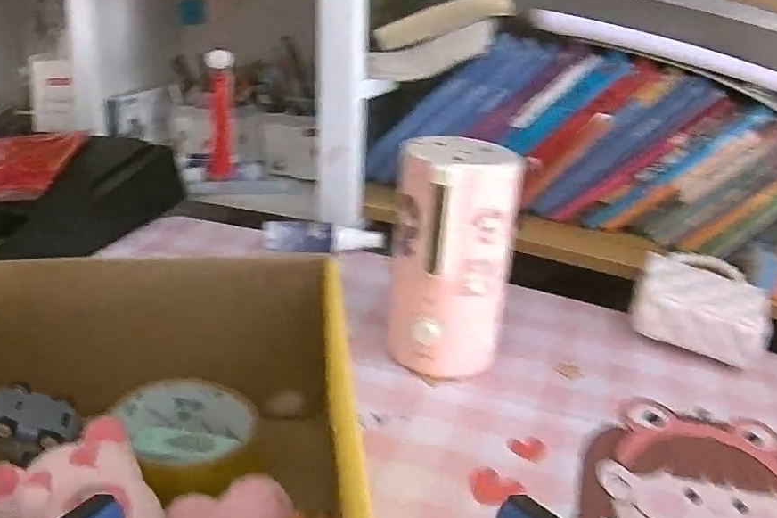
As a shutter curtain closes across the frame starting from the right, which is hidden last, the pink canister or the tape roll?
The tape roll
To set a sponge in the opposite half of the image from the tape roll, should the robot put it in the right or left half?
Right
If the photo were a map with north at the top, would the tape roll be north of the pink canister?
No
For a loop over y counting down from height-1 in top-left-origin pixel coordinates, which is reached first, the pink canister or the tape roll?
The tape roll
